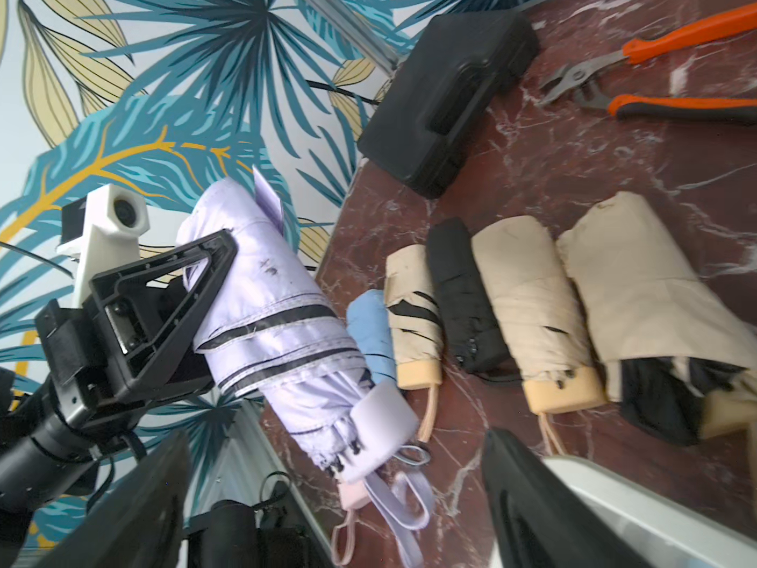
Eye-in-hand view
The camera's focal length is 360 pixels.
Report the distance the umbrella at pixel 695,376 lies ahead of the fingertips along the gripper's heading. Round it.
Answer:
Roughly 10 cm.
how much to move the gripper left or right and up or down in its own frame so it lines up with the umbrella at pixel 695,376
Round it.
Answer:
Right: 21 cm, then down: 7 cm.
